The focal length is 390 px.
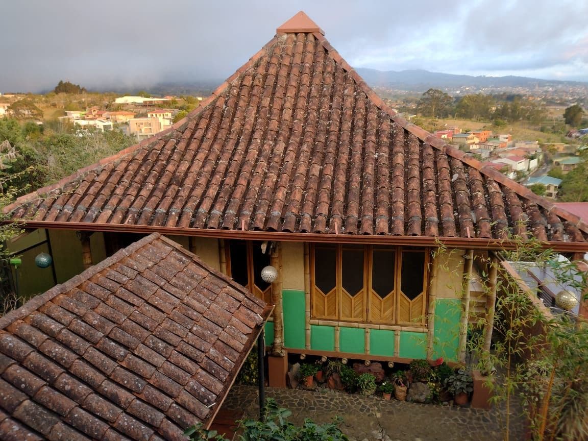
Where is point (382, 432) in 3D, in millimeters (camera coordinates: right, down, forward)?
(1416, 3390, 6262)

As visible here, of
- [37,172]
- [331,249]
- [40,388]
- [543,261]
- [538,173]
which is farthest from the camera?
[538,173]

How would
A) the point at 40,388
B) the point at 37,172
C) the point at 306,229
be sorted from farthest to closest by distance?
the point at 37,172 > the point at 306,229 > the point at 40,388

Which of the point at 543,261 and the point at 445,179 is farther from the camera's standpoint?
the point at 445,179

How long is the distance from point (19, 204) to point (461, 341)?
8206 mm

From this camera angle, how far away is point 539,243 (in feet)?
15.4

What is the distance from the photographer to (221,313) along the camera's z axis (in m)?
4.93

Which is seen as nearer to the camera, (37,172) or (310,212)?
(310,212)

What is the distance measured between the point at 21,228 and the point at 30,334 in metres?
4.30

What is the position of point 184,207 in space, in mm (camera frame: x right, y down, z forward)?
(-1839, -209, 6551)

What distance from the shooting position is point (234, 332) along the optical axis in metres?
4.74

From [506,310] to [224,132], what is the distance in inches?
289

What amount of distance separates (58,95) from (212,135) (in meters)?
83.1

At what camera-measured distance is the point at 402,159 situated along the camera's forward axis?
22.1ft

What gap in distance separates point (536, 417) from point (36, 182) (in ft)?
74.3

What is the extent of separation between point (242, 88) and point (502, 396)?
282 inches

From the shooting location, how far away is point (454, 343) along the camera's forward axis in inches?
273

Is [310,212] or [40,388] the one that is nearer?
[40,388]

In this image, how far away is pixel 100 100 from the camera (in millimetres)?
77938

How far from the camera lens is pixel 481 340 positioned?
14.7ft

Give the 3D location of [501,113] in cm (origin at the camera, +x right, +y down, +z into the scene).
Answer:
(3269, -1685, 6172)

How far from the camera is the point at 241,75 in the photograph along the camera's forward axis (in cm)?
861

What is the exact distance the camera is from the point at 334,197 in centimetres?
631
